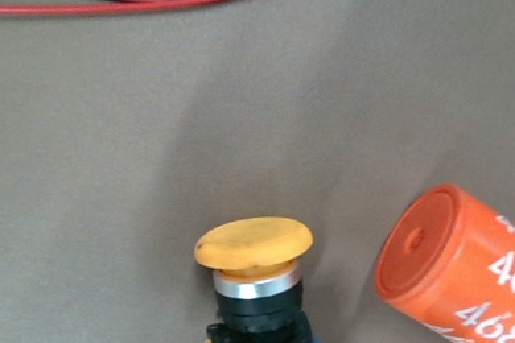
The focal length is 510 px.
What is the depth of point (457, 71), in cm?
18.7
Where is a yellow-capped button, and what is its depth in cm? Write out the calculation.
Position in the image: (256, 247)
Endpoints: (196, 246), (309, 246)
Span in pixels = 309 - 196 = 113 px
True span: about 3.6 cm
Distance from the camera = focal length * true span / span in pixels = 510 * 3.6 / 113 = 16.2 cm
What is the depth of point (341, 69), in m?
0.18
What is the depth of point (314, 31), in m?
0.18
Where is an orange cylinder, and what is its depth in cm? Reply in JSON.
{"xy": [458, 269], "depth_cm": 15.2}
